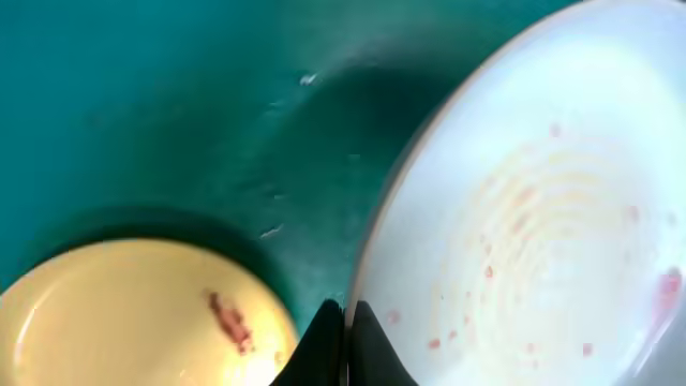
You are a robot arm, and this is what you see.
Question: Distance of point x=163, y=309 from camera < 0.4 metres?
A) Yes
B) No
Answer: A) Yes

Question: What's the camera's distance to point x=227, y=158?
A) 0.114 metres
B) 0.207 metres
Answer: B) 0.207 metres

Question: How far is point x=579, y=32 located from point x=213, y=212?
A) 0.198 metres
B) 0.399 metres
Answer: A) 0.198 metres

Question: Compute the norm of the vector from point x=227, y=158 to point x=453, y=78.
A) 0.069 metres
B) 0.145 metres
Answer: B) 0.145 metres

Question: How far away does point x=579, y=32 sit from the point where this was shot?
A) 0.192 metres
B) 0.057 metres
C) 0.104 metres
D) 0.354 metres
Answer: C) 0.104 metres

Question: Camera distance of point x=351, y=43?
A) 0.332 metres
B) 0.118 metres
C) 0.198 metres
Answer: C) 0.198 metres

Question: Give me the range from the camera to point x=70, y=301.
A) 0.211 metres
B) 0.358 metres
Answer: A) 0.211 metres

Question: Let me know the depth of point x=213, y=212.
A) 0.105 metres
B) 0.216 metres
Answer: B) 0.216 metres

